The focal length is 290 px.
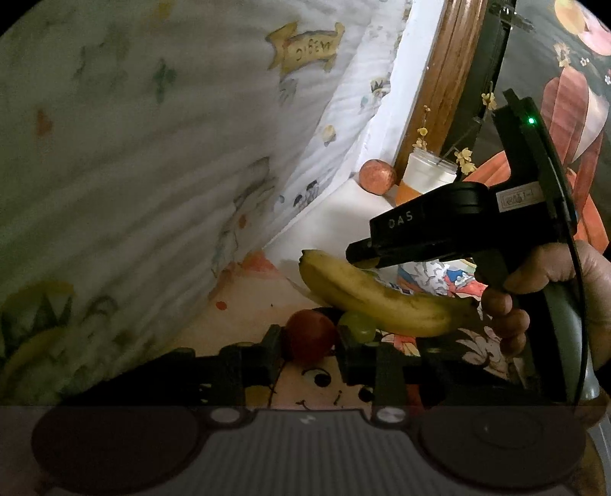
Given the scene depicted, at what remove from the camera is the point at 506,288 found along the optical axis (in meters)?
0.146

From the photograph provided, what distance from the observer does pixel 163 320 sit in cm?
10.0

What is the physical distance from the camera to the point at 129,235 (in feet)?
0.205

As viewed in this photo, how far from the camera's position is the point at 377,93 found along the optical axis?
0.232 meters

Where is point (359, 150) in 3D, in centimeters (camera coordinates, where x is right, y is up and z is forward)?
(9.4, 20.7, 47.9)

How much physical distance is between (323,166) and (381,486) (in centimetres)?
21.9

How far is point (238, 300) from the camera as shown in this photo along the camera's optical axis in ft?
0.577

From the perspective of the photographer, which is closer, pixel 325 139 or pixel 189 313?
pixel 189 313

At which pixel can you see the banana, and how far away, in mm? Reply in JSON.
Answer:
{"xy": [376, 296], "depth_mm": 188}

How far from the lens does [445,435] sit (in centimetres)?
4.7

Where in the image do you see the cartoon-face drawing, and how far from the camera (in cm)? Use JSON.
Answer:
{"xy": [325, 385], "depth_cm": 15.3}

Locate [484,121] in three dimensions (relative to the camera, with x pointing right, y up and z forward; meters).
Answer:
(0.445, 0.362, 0.549)

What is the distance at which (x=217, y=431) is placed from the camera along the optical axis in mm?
52

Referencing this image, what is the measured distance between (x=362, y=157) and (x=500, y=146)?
40.9cm

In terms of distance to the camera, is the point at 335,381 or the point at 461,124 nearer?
the point at 335,381

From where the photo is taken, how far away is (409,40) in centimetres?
37.3

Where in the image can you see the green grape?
[357, 327]

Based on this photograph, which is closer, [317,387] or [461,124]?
[317,387]

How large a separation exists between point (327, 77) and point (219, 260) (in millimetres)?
109

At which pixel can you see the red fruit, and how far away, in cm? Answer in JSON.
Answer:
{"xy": [311, 338], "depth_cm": 14.8}

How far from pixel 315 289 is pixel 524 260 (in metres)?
0.140
